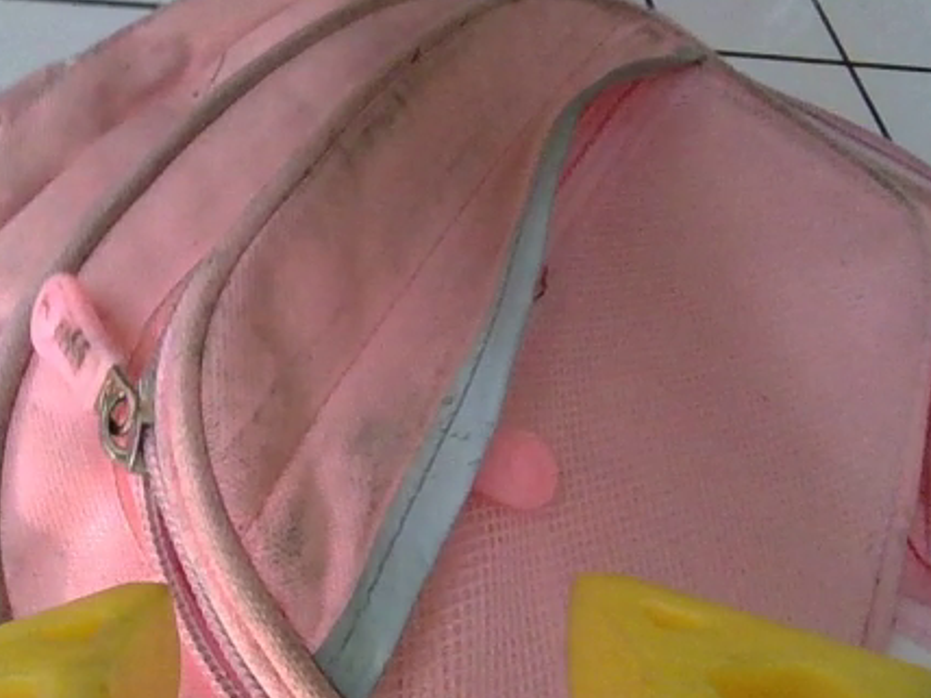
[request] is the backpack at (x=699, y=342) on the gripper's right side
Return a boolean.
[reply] True
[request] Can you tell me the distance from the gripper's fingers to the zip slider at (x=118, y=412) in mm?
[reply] 52
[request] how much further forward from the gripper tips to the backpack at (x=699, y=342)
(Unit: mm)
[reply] 99
